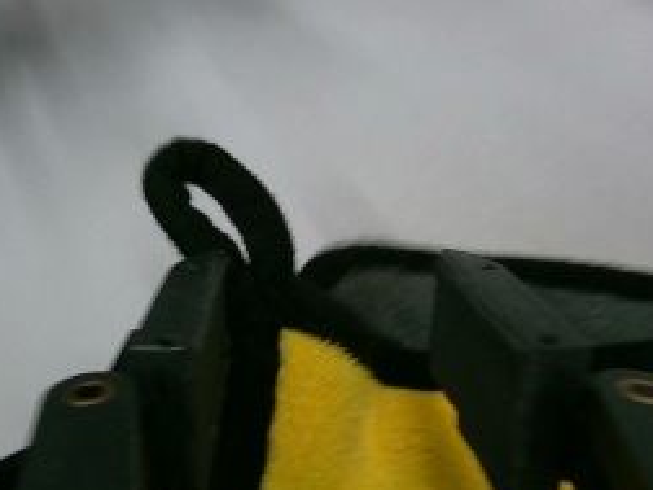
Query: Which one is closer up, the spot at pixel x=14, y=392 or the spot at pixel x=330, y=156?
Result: The spot at pixel x=14, y=392.
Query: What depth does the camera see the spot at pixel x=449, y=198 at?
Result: 180 millimeters.
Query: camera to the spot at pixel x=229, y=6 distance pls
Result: 249 millimeters.
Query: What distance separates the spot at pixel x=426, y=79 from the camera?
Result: 210 millimeters.
